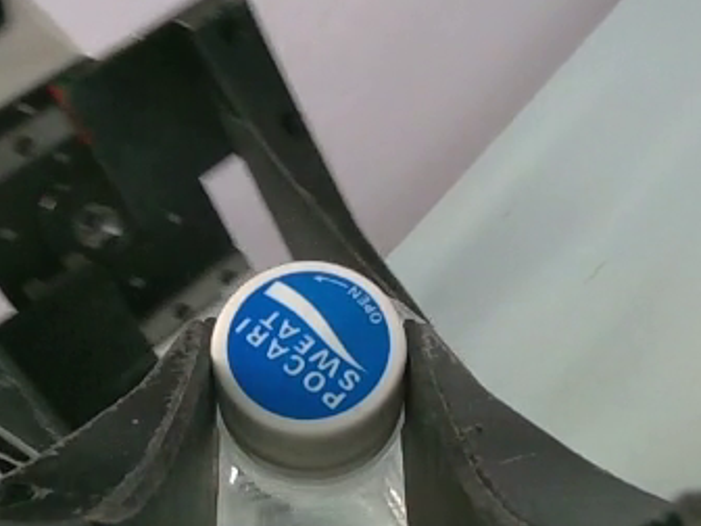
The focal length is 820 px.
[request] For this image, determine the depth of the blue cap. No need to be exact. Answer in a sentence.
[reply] Its depth is about 0.13 metres.
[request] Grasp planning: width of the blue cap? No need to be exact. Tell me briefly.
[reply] The blue cap: about 0.03 metres.
